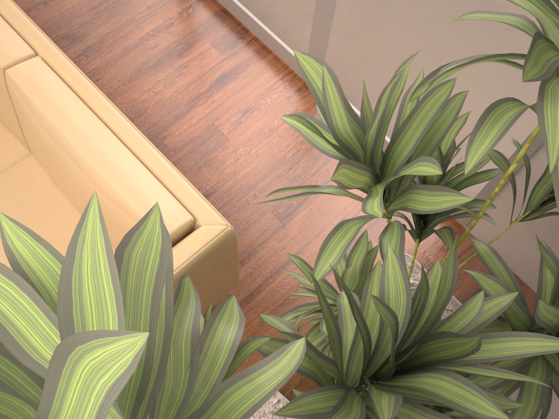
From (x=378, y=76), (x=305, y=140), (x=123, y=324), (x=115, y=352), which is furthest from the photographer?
(x=305, y=140)

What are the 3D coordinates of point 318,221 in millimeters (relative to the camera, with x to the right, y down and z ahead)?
(179, 57, 2675)

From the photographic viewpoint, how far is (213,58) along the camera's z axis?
9.87 feet

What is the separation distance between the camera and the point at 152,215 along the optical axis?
2.21 ft

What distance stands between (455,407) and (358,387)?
0.84 ft

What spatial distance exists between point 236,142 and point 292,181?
0.33 m

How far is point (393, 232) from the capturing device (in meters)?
1.40

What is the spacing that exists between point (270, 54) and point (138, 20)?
0.70 m

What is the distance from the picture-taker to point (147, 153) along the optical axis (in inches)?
73.4

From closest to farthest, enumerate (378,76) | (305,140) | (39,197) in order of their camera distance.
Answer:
1. (39,197)
2. (378,76)
3. (305,140)

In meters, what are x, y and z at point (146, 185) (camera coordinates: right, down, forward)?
(-0.41, -0.07, 1.79)

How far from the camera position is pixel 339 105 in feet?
3.94

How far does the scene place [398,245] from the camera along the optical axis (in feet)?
4.47

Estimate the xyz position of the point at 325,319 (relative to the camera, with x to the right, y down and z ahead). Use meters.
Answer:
(0.10, 0.24, 1.26)

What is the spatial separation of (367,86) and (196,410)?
2034mm

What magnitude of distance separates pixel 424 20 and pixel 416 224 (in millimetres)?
786

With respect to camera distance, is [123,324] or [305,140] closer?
[123,324]

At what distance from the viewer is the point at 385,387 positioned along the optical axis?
3.94 ft

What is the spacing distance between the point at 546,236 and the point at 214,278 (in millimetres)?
1331

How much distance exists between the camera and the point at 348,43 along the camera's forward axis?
98.5 inches

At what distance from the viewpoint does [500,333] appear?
1055 millimetres

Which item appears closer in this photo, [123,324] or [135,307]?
[123,324]
